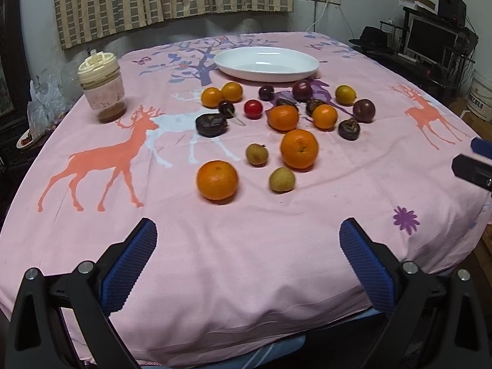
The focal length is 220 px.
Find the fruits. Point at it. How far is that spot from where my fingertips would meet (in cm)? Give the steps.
Where the fingertips would meet: pixel (246, 216), depth ≈ 13.1 cm
Fruits: pixel (283, 118), depth ≈ 29.6 cm
Ahead = object depth - fingertip depth = 29.6 - 13.1 = 16.5 cm
Right of the fingertips ≈ 4.9 cm
Down from the fingertips ≈ -9.0 cm
Total distance = sqrt(ahead^2 + right^2 + down^2) = sqrt(16.5^2 + 4.9^2 + (-9.0)^2) = 19.4 cm
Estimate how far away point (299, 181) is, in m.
0.240
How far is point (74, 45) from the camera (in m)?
0.911
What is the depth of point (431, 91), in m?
0.824
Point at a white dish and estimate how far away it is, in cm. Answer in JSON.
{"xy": [267, 64], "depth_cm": 54.3}
